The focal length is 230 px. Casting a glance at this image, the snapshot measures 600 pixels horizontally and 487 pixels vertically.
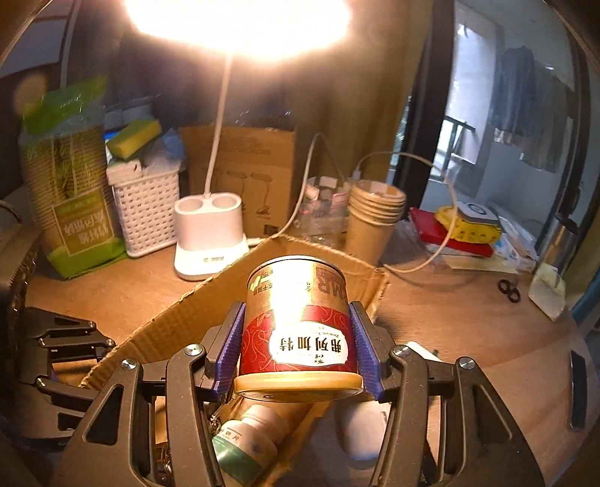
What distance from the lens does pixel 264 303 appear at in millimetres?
97

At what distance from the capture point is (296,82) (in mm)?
306

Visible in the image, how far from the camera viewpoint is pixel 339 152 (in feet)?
1.280

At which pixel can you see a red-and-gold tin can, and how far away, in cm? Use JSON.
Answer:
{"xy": [298, 321], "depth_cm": 8.7}

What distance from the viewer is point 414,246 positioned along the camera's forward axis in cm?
38.2

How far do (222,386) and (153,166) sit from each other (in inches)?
11.26

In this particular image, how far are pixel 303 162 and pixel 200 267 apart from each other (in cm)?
19.8

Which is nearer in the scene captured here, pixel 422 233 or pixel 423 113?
pixel 422 233

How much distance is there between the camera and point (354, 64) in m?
0.288

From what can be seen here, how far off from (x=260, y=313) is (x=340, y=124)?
1.207ft

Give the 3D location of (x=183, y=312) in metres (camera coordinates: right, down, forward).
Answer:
(-0.089, 0.053, 0.161)

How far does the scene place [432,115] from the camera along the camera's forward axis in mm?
395

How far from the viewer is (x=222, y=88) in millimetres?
180

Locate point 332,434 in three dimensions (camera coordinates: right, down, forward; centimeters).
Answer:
(2.9, 15.4, 13.9)

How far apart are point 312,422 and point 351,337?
11.2 cm

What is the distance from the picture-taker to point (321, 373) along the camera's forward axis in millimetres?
73

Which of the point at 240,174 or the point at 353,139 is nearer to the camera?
the point at 240,174

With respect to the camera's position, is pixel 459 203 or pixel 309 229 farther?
pixel 459 203
